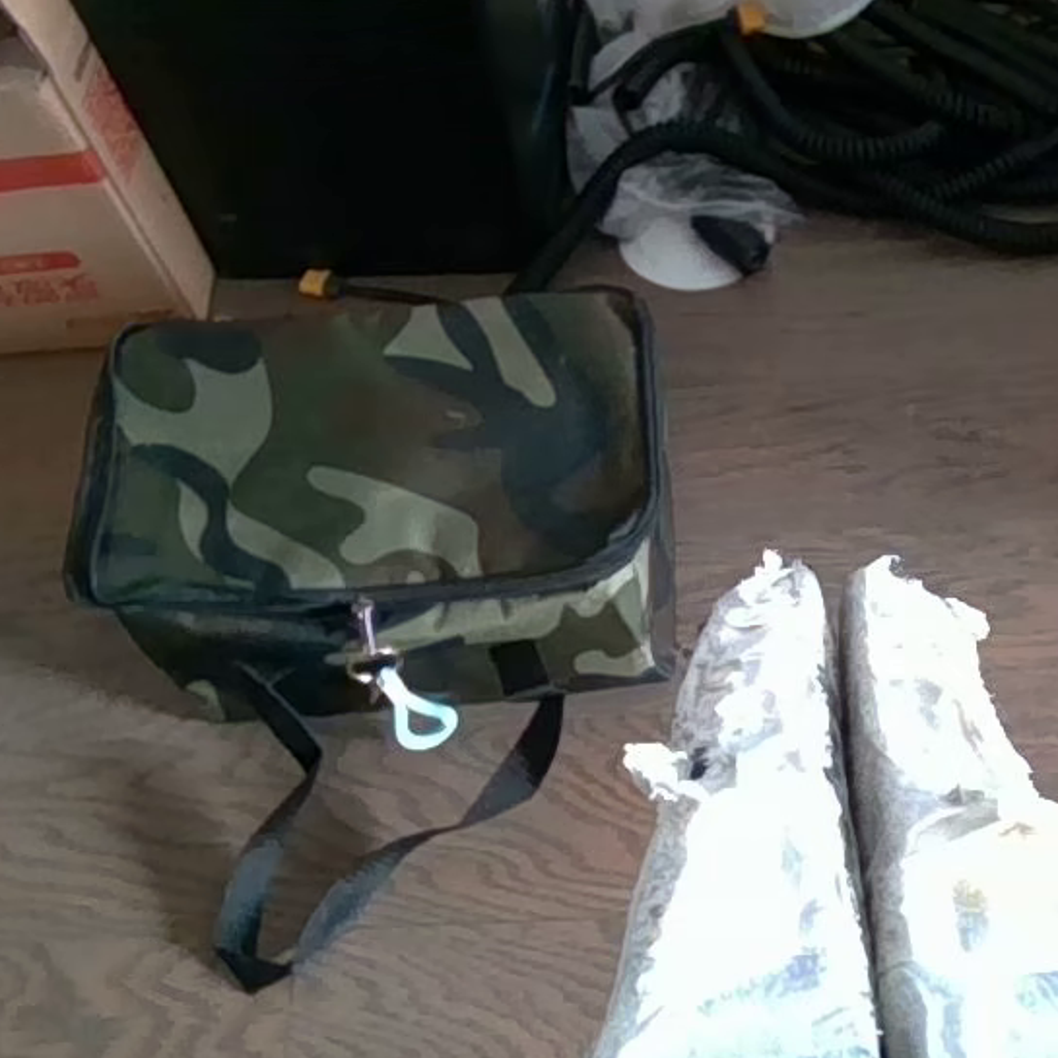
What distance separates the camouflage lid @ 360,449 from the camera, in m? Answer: around 0.677 m
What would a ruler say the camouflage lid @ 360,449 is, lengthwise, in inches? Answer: around 12.2 in
